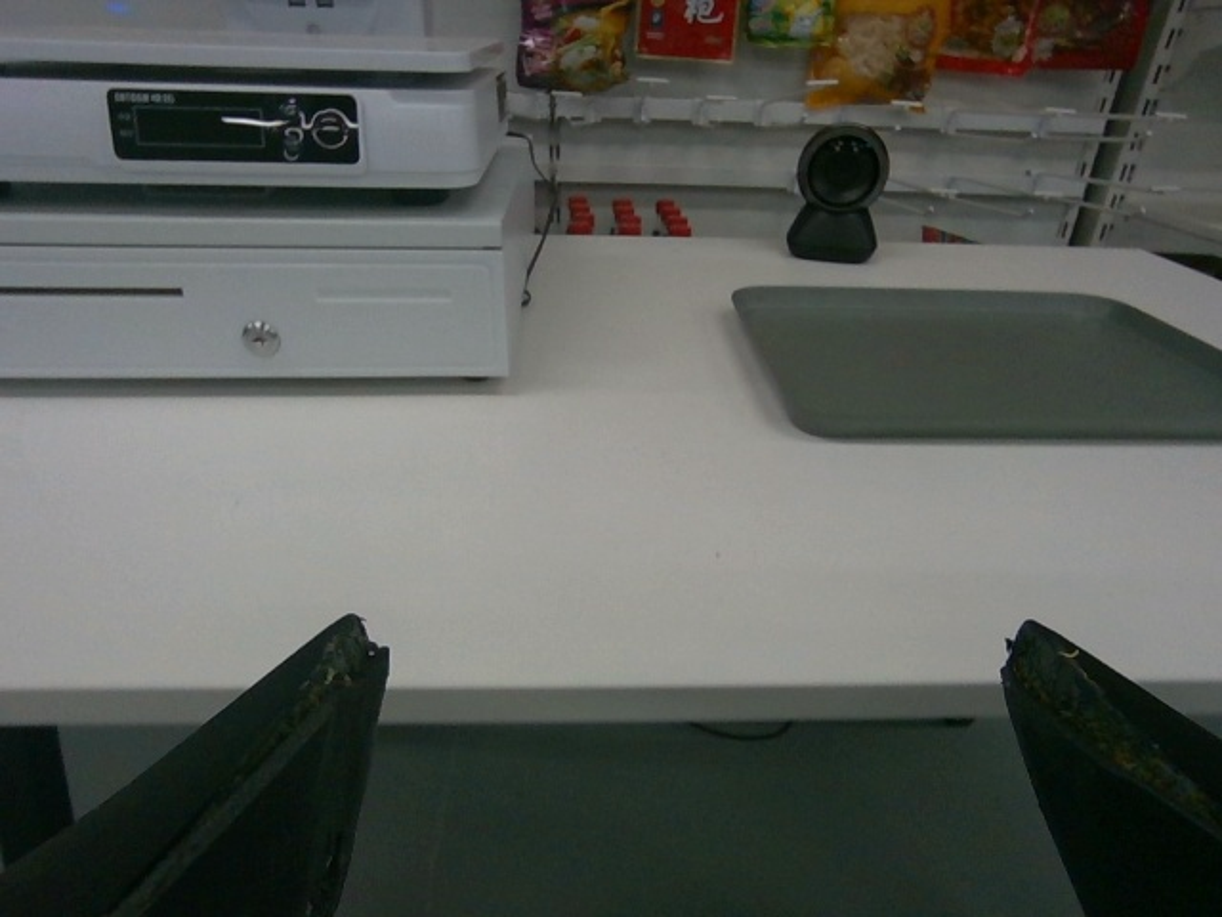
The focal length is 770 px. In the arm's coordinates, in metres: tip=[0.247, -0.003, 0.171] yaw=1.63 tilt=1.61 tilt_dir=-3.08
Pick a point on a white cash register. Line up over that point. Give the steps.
White cash register: at (258, 209)
Going straight down, the gripper lands: below the picture
Gap right in the picture ≈ -0.219 m
Gap up in the picture ≈ 0.384 m
Picture right, in the arm's axes = (cos(yaw), sin(yaw)) = (cos(1.63), sin(1.63)) = (-0.059, 0.998)
Picture up, in the arm's axes = (-sin(yaw), cos(yaw)) = (-0.998, -0.059)
Move = gap right × picture right + gap up × picture up = -0.219 × (-0.059, 0.998) + 0.384 × (-0.998, -0.059) = (-0.370, -0.241) m
Goal = tip + move = (0.247, -0.003) + (-0.370, -0.241) = (-0.123, -0.244) m
Length of the move = √((-0.370)² + (-0.241)²) = 0.442 m
Lined up before the move (within 0.02 m)? 0.442 ≥ 0.02, so no
